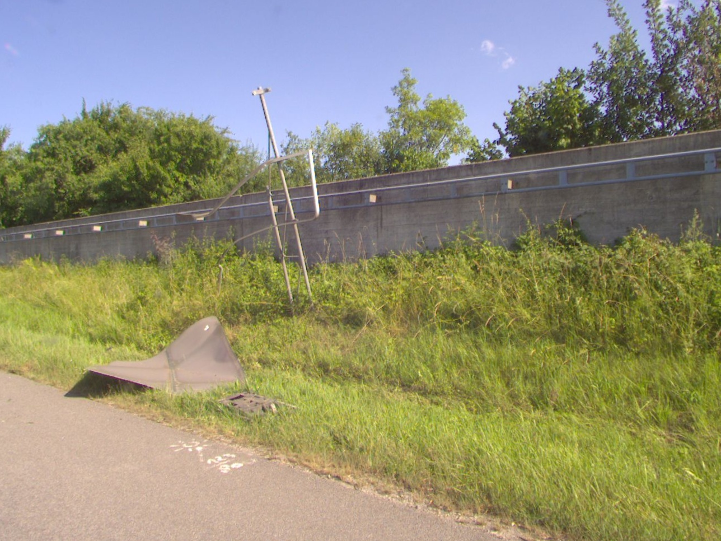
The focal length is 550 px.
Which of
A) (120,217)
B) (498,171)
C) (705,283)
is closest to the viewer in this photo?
(705,283)

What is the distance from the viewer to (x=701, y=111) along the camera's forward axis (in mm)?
9756

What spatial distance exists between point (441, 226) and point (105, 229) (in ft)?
36.6

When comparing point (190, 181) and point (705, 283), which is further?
point (190, 181)

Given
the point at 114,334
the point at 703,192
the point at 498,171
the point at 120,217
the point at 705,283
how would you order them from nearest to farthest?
the point at 705,283
the point at 703,192
the point at 498,171
the point at 114,334
the point at 120,217

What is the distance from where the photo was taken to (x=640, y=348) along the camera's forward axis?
6150 mm

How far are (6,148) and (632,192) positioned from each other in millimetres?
27185

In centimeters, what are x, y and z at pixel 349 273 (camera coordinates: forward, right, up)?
(939, -21, -4)

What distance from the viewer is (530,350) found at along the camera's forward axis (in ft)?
21.6

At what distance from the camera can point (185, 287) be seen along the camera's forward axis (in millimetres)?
11410

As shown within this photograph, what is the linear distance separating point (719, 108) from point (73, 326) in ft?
41.8

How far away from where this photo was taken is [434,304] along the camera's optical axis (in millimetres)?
7865

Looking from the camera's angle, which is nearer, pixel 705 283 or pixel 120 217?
pixel 705 283

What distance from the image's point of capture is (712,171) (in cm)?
668

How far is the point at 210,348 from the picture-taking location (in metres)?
8.41

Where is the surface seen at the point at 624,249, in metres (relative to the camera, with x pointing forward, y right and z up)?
(6.86, 3.19, 0.25)

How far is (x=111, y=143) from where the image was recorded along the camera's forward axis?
19.3m

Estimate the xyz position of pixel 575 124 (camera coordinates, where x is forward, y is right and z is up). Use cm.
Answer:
(904, 345, 227)

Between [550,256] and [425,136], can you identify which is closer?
[550,256]

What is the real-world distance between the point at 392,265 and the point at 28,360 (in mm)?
5678

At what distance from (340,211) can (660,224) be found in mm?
5284

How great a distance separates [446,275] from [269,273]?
359 cm

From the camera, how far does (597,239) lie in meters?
7.76
